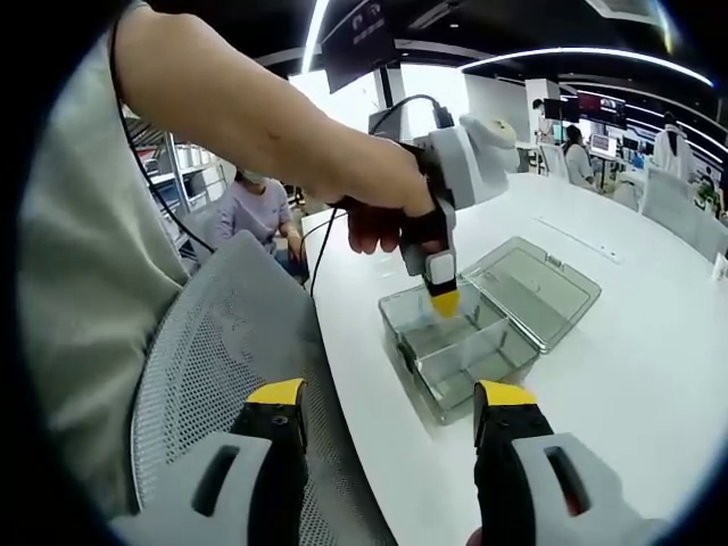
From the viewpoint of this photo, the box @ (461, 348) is 218 millimetres away.
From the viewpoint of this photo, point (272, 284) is 323 millimetres away.
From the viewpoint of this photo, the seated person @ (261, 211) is 1015 millimetres away.
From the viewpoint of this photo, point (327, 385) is 261 millimetres away.
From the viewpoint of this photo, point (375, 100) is 3029 millimetres away.
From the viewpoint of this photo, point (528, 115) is 3604 millimetres away.
